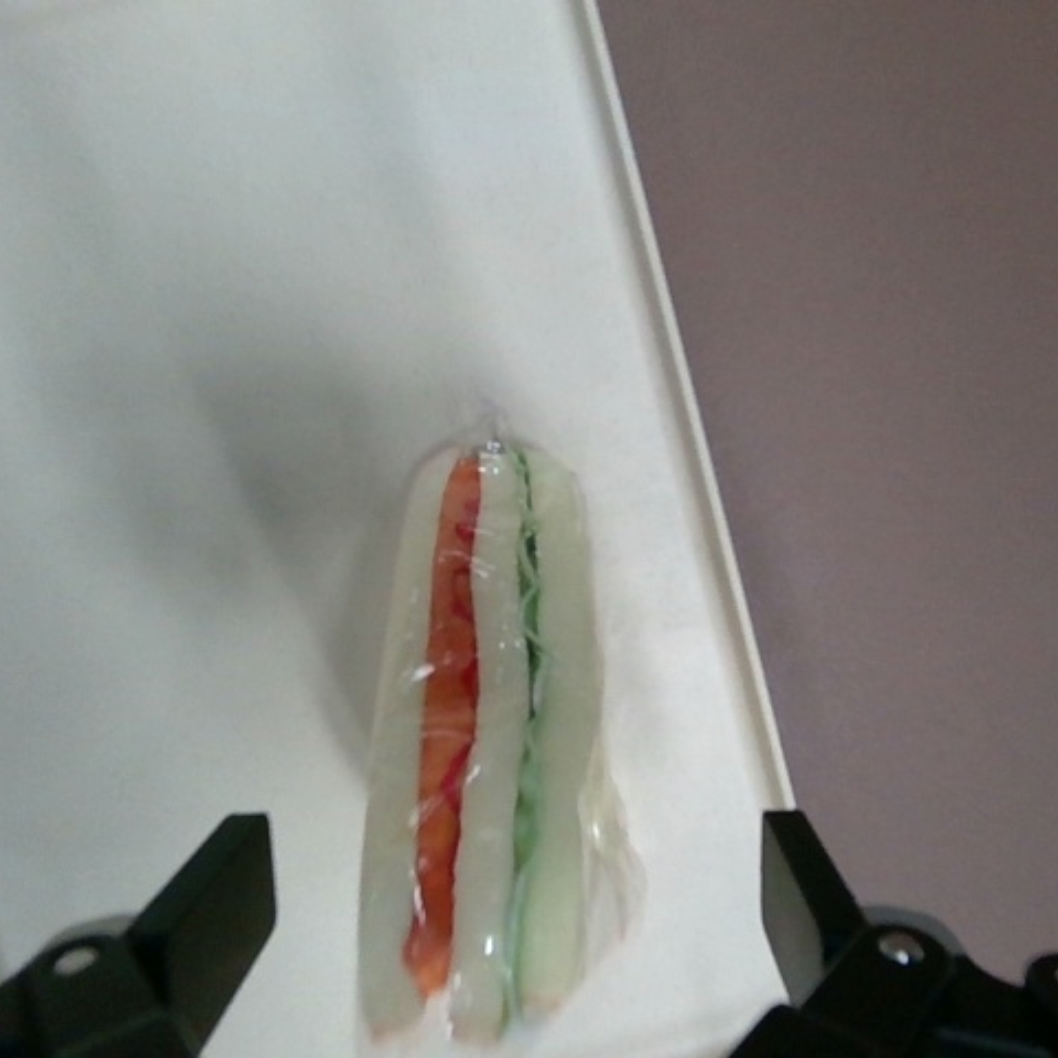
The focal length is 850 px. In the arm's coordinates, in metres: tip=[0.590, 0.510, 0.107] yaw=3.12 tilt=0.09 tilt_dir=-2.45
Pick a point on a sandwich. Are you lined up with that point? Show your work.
Sandwich: at (481, 750)
Spot straight below the gripper: (524, 749)
Error right in the image: about -0.010 m
Error up in the image: about 0.001 m
Image right, in the arm's axes = (cos(yaw), sin(yaw)) = (cos(3.12), sin(3.12)) = (-1.000, 0.022)
Image up, in the arm's axes = (-sin(yaw), cos(yaw)) = (-0.022, -1.000)
Move = error right * image right + error up * image up = -0.010 * (-1.000, 0.022) + 0.001 * (-0.022, -1.000) = (0.010, -0.001) m
New position = tip + move = (0.590, 0.510) + (0.010, -0.001) = (0.600, 0.509) m
Distance to move = sqrt(0.010^2 + (-0.001)^2) = 0.010 m
Lined up (within 0.02 m)? 0.010 < 0.02, so yes
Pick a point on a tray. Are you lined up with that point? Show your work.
Tray: at (128, 441)
Spot straight below the gripper: (524, 749)
Error right in the image: about -0.116 m
Error up in the image: about 0.076 m
Image right, in the arm's axes = (cos(yaw), sin(yaw)) = (cos(3.12), sin(3.12)) = (-1.000, 0.022)
Image up, in the arm's axes = (-sin(yaw), cos(yaw)) = (-0.022, -1.000)
Move = error right * image right + error up * image up = -0.116 * (-1.000, 0.022) + 0.076 * (-0.022, -1.000) = (0.114, -0.079) m
New position = tip + move = (0.590, 0.510) + (0.114, -0.079) = (0.704, 0.431) m
Distance to move = sqrt(0.114^2 + (-0.079)^2) = 0.139 m
Lined up (within 0.02 m)? 0.139 >= 0.02, so no
